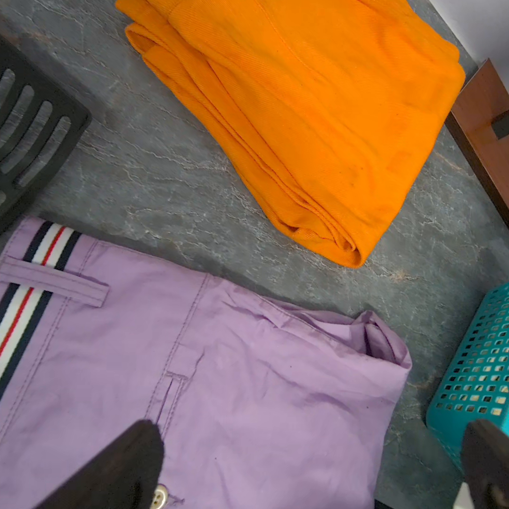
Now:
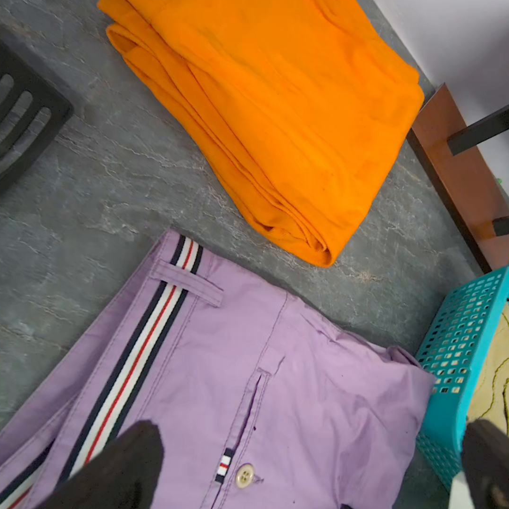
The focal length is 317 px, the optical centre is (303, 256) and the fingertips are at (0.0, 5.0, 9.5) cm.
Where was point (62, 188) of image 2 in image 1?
[86, 196]
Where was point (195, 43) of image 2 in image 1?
[214, 37]
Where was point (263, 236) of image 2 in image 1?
[288, 237]
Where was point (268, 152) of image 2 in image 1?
[293, 148]
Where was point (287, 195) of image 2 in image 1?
[313, 192]
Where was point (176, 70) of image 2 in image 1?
[196, 67]
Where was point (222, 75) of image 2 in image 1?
[242, 69]
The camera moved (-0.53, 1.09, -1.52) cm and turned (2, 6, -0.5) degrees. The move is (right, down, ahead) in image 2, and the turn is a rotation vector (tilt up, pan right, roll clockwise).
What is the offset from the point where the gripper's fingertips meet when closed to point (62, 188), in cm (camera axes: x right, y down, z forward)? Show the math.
In image 1: (86, 196)
Lens distortion: small
Corrected for the turn = (86, 196) rotated by (-2, -6, 0.5) degrees = (35, 201)
Shift in x = 35 - 62 = -27 px
Pixels from centre = 35 - 303 = -268 px
Depth = (focal length · move right - pixels from centre · move ahead) / shift = (317 · (-0.53) - (-268) · (-1.52)) / (-27) = (-168.01 - 407.36) / (-27) = -575.37 / (-27) = 21.3 cm
Right of the camera ≈ -16.3 cm
Down from the camera ≈ -4.3 cm
Offset = (right, down, depth) - fingertips = (-16.3, -4.3, 21.3) - (0.0, 5.0, 9.5) = (-16.3, -9.3, 11.8) cm
Between the fingers? no
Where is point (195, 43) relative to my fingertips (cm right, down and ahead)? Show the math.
In image 1: (214, 37)
Lens distortion: small
Corrected for the turn = (214, 37) rotated by (-2, -6, 0.5) degrees = (181, 45)
Shift in x = 181 - 195 = -14 px
Pixels from centre = 181 - 303 = -122 px
Depth = (focal length · move right - pixels from centre · move ahead) / shift = (317 · (-0.53) - (-122) · (-1.52)) / (-14) = (-168.01 - 185.44) / (-14) = -353.45 / (-14) = 25.2 cm
Right of the camera ≈ -8.6 cm
Down from the camera ≈ -15.9 cm
Offset = (right, down, depth) - fingertips = (-8.6, -15.9, 25.2) - (0.0, 5.0, 9.5) = (-8.6, -20.9, 15.7) cm
Between the fingers? no
